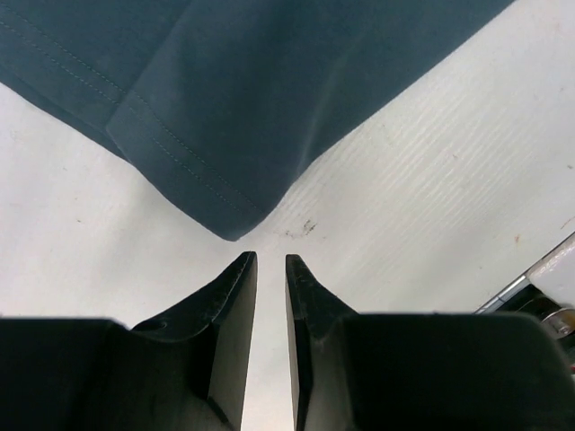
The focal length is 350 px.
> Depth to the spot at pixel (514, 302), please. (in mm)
240 mm
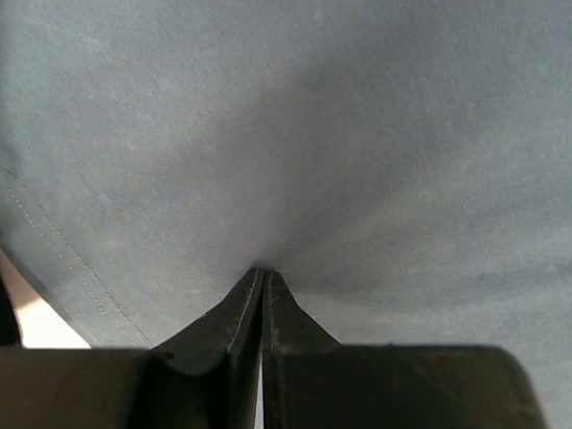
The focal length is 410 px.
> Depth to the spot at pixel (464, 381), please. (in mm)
33 mm
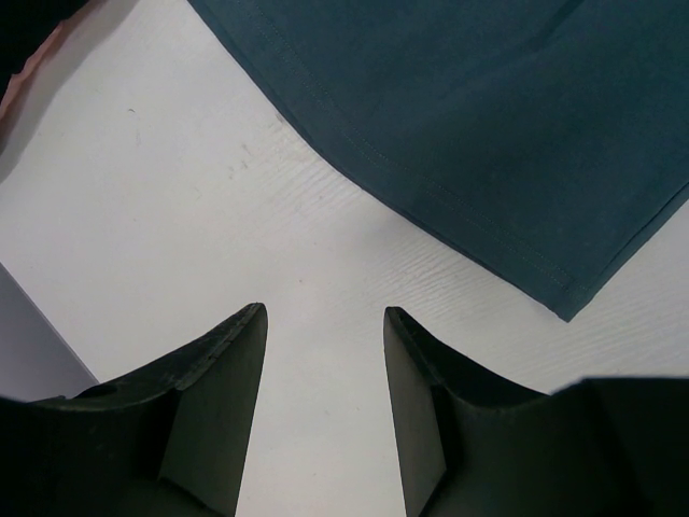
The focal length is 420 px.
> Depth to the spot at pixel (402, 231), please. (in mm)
246 mm
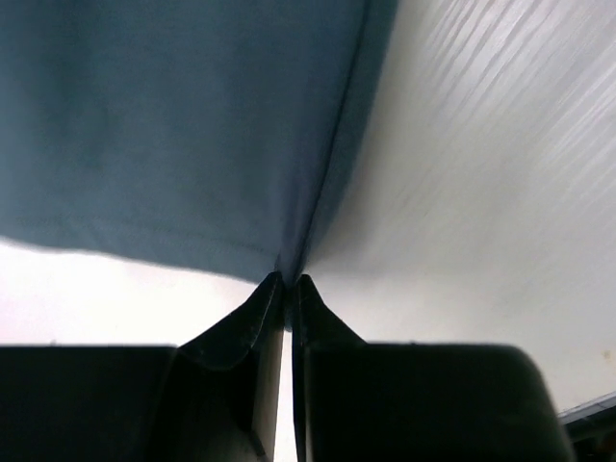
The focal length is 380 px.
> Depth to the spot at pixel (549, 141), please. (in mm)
102 mm
